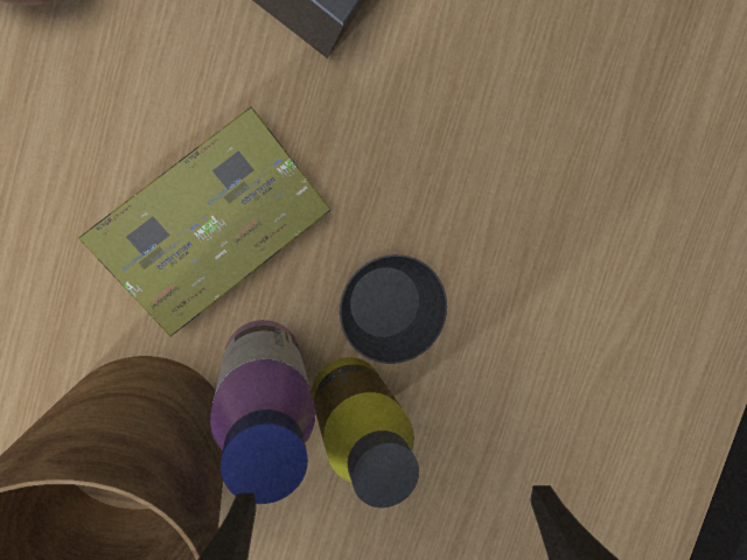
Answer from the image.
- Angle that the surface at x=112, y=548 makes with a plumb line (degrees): 1
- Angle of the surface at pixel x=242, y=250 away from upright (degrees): 90
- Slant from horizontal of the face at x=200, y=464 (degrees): 89
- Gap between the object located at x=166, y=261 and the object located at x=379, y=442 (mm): 75
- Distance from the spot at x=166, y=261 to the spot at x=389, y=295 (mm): 129
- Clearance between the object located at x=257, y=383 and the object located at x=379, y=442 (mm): 13
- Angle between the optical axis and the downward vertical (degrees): 15
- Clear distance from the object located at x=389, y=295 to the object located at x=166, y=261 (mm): 35
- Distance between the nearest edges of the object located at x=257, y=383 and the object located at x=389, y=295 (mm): 26
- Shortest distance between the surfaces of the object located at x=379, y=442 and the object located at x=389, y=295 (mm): 7
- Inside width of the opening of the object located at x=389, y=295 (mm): 62
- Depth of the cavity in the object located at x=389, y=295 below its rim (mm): 23
